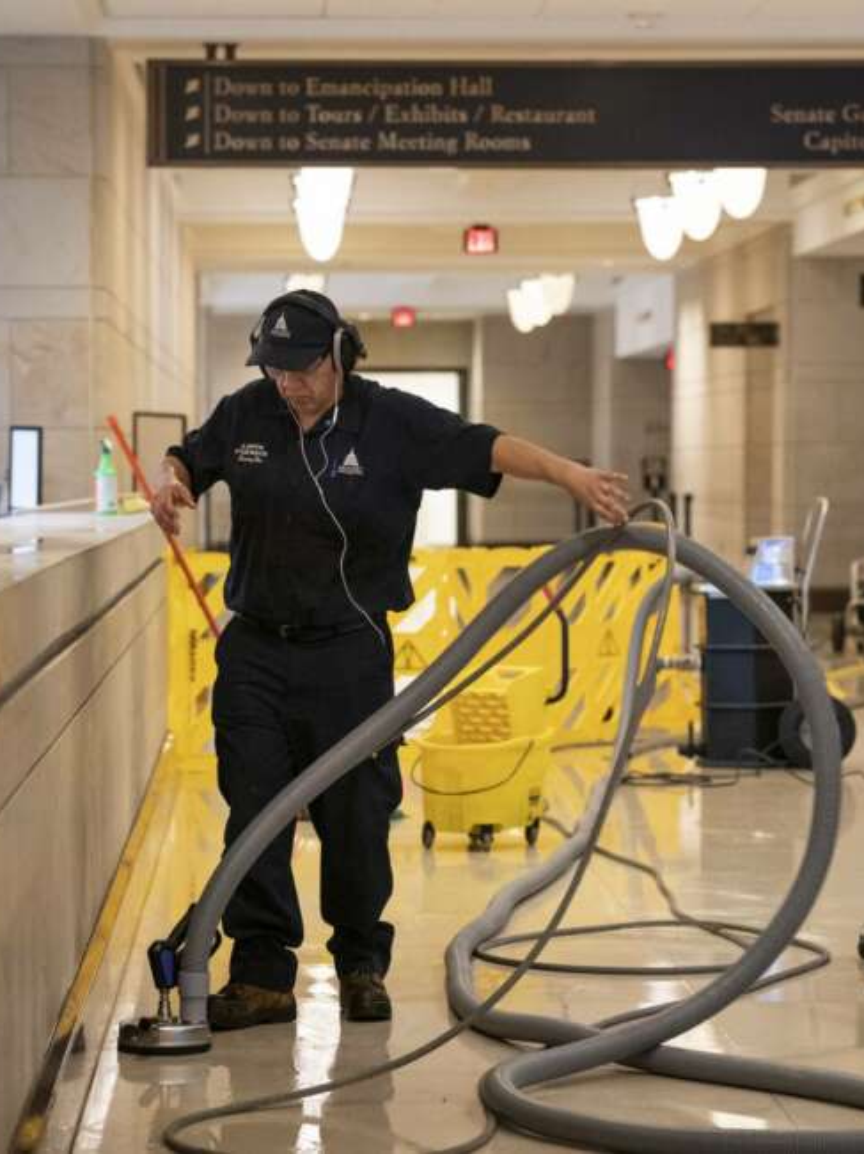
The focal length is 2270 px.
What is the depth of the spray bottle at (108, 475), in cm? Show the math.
Opposite edges: (105, 437), (107, 513)
Physical span ≈ 29.2 cm
Span in pixels = √((107 − 105)² + (513 − 437)²) = 76 px
Distance from the camera = focal length × physical span ÷ span in pixels = 2270 × 29.2 ÷ 76 = 872.2 cm
